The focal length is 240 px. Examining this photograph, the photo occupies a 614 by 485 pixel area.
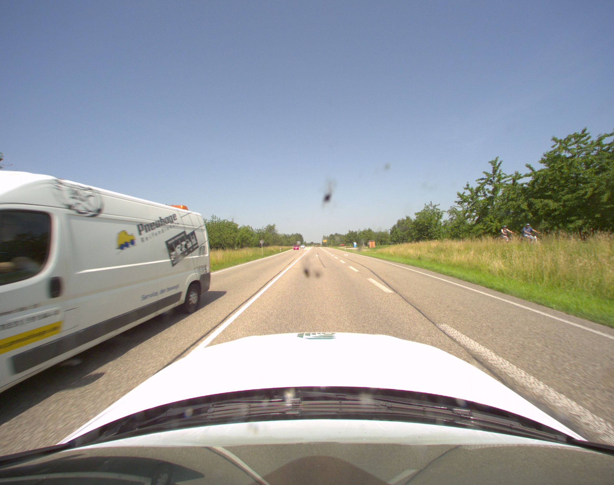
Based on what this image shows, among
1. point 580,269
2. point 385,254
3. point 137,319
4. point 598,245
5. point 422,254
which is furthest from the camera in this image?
point 385,254

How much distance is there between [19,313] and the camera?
2.40 m

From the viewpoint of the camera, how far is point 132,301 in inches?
145

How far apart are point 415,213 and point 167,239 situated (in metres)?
45.4

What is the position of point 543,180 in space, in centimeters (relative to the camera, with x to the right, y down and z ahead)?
(1690, -440, 1638)

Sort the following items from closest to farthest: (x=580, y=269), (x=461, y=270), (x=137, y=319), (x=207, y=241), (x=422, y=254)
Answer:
(x=137, y=319) < (x=207, y=241) < (x=580, y=269) < (x=461, y=270) < (x=422, y=254)

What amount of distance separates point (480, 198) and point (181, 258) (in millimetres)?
27644

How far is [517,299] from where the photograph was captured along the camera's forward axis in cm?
585

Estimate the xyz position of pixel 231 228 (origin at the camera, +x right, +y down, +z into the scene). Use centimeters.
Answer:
(-1749, -328, 5544)

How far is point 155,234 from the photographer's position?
438 centimetres

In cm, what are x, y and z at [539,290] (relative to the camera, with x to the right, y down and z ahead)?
(638, 129, 627)

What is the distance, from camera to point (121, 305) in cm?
350

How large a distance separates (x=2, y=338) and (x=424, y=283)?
9571 millimetres

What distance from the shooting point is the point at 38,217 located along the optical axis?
11.3ft

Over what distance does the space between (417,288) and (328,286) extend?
304 cm

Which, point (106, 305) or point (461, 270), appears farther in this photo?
point (461, 270)

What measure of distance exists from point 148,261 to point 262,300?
3.29 m

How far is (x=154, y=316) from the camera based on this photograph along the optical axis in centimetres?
425

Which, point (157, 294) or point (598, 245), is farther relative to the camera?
point (598, 245)

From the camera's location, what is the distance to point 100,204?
12.1ft

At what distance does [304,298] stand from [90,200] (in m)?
5.03

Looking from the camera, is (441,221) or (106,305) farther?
(441,221)

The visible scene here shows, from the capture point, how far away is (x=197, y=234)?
5966mm
